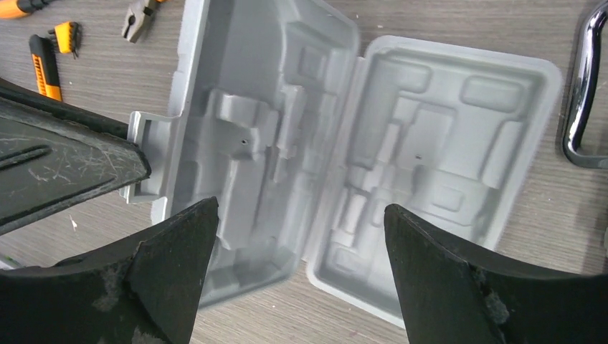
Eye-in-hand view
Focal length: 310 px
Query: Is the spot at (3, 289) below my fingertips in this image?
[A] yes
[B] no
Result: [A] yes
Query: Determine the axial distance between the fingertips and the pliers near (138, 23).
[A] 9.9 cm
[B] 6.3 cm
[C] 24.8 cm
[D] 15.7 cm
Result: [C] 24.8 cm
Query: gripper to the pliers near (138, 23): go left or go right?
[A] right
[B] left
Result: [B] left
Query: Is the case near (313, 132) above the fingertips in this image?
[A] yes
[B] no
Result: [A] yes
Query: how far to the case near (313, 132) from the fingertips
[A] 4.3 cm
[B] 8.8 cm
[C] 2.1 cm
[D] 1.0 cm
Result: [B] 8.8 cm
